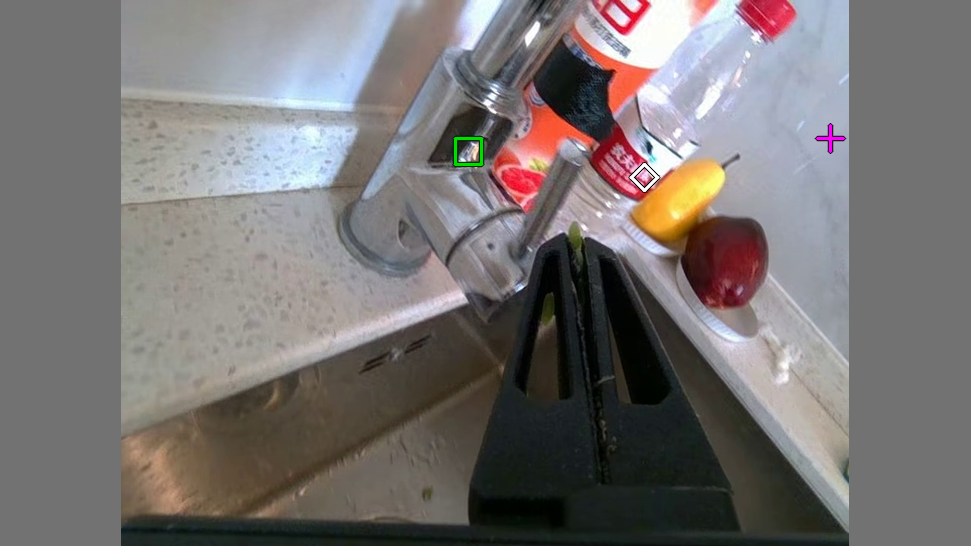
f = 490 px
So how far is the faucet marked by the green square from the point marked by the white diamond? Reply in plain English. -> Close to 17.0 cm.
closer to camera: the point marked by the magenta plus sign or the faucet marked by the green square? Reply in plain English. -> The faucet marked by the green square is nearer the lens.
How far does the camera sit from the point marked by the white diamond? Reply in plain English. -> Depth: 33.8 cm.
